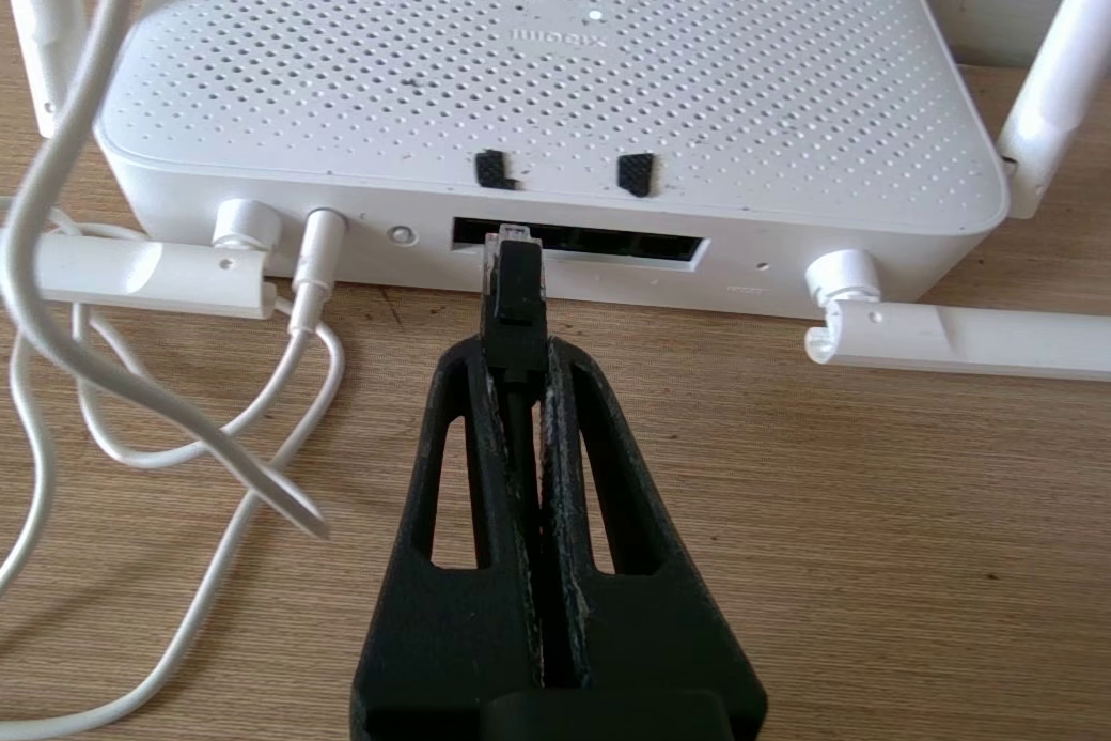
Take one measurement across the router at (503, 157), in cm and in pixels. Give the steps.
True span: about 20.2 cm
Opposite edges: (107, 157), (999, 157)
Apparent span = 999 - 107 = 892 px
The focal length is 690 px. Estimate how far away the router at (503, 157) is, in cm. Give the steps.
Distance from the camera = focal length * true span / apparent span = 690 * 20.2 / 892 = 15.6 cm
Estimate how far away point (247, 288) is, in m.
0.145
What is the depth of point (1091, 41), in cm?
15.0
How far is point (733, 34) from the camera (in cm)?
17.2
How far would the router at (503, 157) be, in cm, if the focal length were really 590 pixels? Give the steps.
Distance from the camera = focal length * true span / apparent span = 590 * 20.2 / 892 = 13.4 cm
